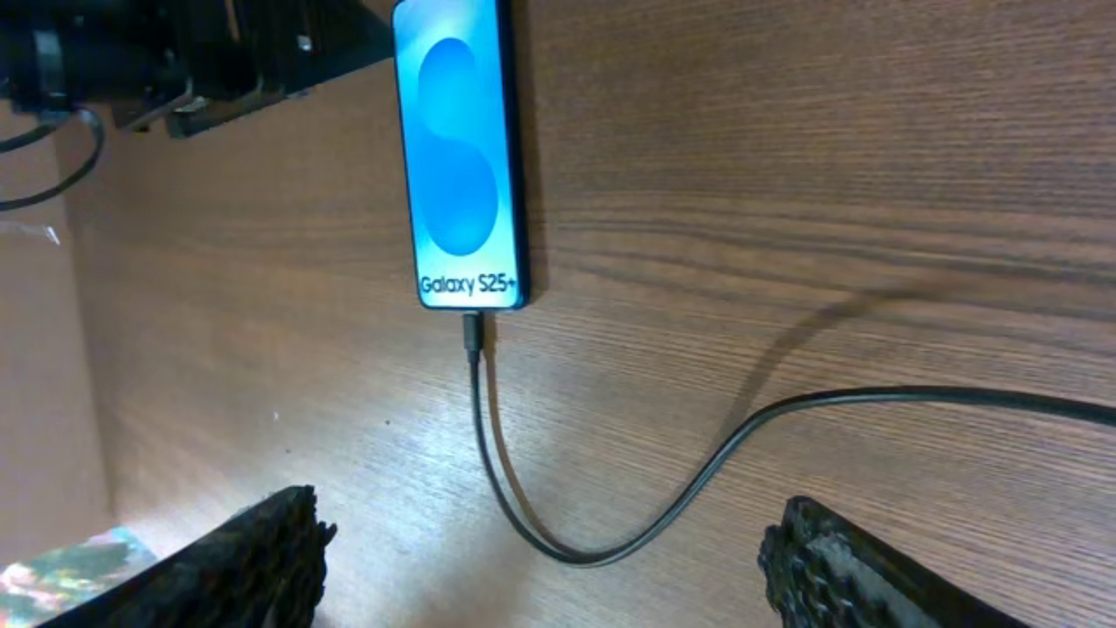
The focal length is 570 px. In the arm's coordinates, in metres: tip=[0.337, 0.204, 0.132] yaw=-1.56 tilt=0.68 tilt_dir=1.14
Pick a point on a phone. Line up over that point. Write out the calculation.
Phone: at (455, 75)
Going straight down, the gripper lands at: (780, 360)
Error right in the picture ≈ -0.155 m
Error up in the picture ≈ 0.118 m
Picture right, in the arm's axes = (cos(yaw), sin(yaw)) = (cos(-1.56), sin(-1.56)) = (0.011, -1.000)
Picture up, in the arm's axes = (-sin(yaw), cos(yaw)) = (1.000, 0.011)
Move = error right * picture right + error up * picture up = -0.155 * (0.011, -1.000) + 0.118 * (1.000, 0.011) = (0.116, 0.156) m
New position = tip + move = (0.337, 0.204) + (0.116, 0.156) = (0.453, 0.360) m
Length of the move = sqrt(0.116^2 + 0.156^2) = 0.194 m
Lined up already (within 0.02 m)? 0.194 >= 0.02, so no
